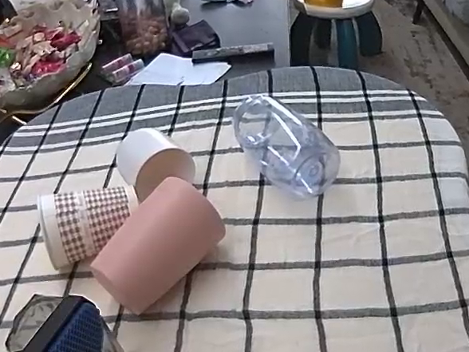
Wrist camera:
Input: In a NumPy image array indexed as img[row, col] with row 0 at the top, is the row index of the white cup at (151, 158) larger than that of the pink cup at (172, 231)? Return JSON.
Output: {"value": "no"}
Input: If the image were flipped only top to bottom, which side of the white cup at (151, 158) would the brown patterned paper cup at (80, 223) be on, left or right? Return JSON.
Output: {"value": "left"}
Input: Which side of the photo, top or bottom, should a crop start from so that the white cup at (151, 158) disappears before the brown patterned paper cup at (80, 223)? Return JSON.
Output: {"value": "top"}
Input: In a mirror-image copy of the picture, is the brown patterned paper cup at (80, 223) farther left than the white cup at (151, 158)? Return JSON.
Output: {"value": "no"}
